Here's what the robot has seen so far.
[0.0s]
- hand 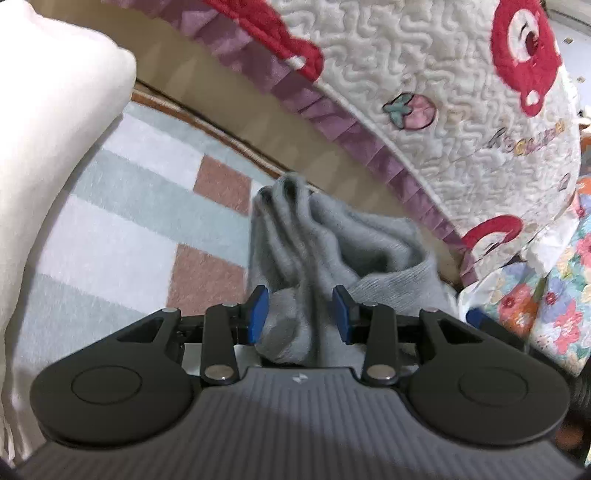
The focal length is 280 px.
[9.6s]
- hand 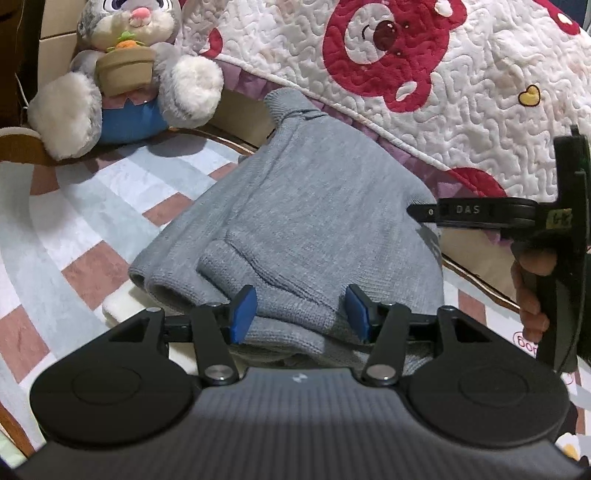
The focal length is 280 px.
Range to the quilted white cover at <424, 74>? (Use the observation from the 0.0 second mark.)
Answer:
Approx. 31.0 cm
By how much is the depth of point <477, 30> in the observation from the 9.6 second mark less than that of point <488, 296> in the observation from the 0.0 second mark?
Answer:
40.7 cm
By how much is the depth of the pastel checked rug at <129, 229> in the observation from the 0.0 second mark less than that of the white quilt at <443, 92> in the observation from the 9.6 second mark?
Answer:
15.3 cm
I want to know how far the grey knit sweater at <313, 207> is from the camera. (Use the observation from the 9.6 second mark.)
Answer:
Approx. 18.9 cm
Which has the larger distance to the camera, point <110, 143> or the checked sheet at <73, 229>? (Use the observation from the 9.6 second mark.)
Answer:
Point <110, 143>
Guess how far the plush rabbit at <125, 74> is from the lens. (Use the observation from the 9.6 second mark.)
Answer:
Approx. 28.8 cm
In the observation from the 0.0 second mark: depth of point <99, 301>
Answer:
Approx. 12.3 cm
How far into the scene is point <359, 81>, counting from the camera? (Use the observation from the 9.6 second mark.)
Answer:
Approx. 39.3 cm
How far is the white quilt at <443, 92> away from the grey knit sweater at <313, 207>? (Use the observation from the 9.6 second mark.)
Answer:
Approx. 29.4 cm
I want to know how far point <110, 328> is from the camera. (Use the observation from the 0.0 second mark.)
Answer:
Approx. 12.0 cm
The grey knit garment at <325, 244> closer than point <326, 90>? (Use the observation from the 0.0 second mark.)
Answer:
Yes
